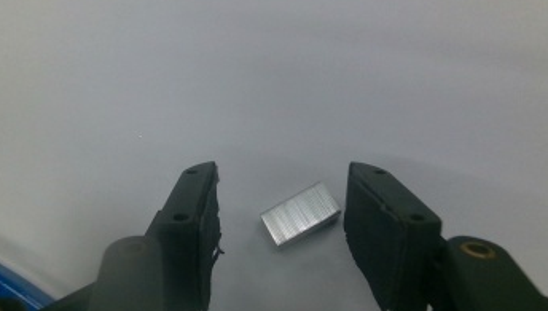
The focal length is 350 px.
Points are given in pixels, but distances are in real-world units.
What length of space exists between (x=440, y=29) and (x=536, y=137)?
57mm

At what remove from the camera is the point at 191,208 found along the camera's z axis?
0.074 metres

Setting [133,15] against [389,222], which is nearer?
[389,222]

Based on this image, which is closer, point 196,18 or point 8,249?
point 8,249

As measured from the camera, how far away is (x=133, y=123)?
13.9cm

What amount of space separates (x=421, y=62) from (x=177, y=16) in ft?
0.363

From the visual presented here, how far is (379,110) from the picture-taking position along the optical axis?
0.136 m

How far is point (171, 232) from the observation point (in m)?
0.069

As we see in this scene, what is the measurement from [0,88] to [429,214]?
0.594 feet

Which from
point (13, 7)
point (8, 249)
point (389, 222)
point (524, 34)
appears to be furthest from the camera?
point (13, 7)

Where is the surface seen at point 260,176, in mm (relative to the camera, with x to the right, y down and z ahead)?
(-5, 8, 127)

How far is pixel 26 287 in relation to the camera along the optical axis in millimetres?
106

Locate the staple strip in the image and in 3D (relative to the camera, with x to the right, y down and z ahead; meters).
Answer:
(300,212), at (0.008, 0.019, 0.113)

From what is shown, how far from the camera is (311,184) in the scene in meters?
0.125

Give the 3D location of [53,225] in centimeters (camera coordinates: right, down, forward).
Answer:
(-8.2, 2.6, 12.2)

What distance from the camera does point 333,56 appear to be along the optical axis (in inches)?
5.85

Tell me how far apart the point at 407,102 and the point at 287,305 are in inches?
3.43

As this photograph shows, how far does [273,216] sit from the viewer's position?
11.3 cm
